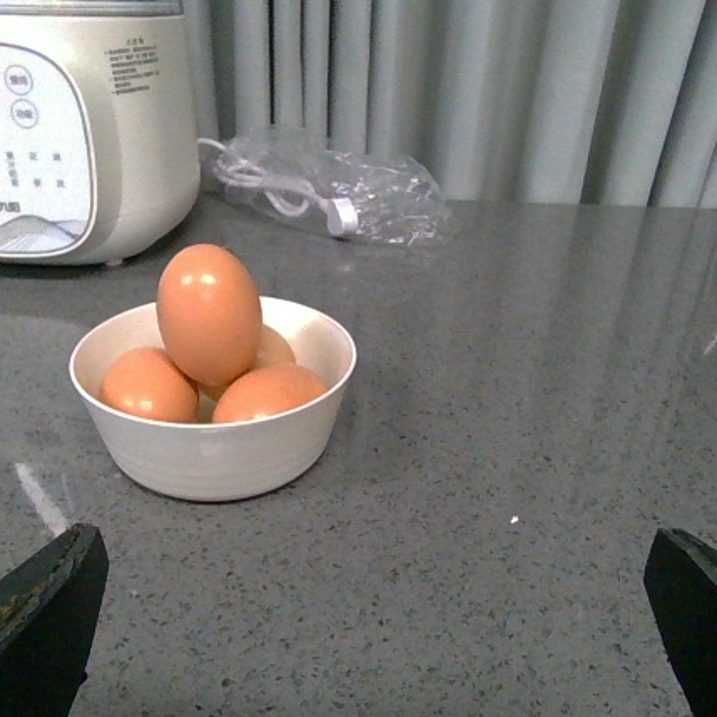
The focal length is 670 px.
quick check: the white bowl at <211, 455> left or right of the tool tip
Left.

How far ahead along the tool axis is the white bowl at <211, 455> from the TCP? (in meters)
0.124 m.

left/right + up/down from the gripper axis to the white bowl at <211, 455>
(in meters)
Left: 0.044 m, then down: 0.071 m.

